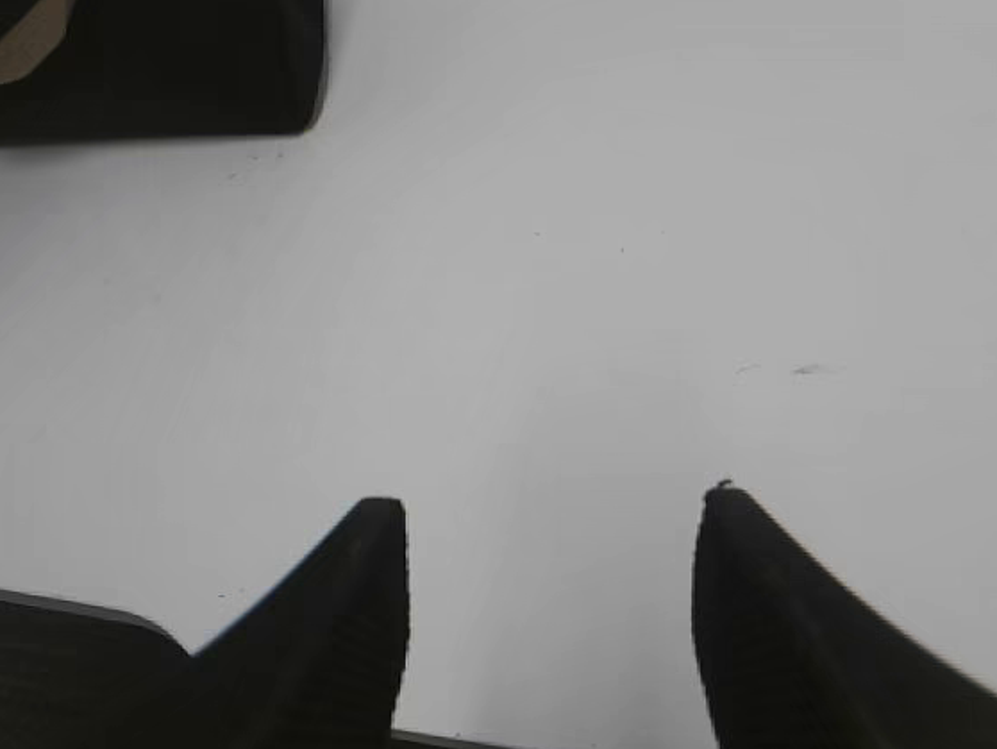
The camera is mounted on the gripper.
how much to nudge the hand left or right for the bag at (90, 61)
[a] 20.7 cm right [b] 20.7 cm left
b
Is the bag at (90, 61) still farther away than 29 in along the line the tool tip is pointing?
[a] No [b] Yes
a
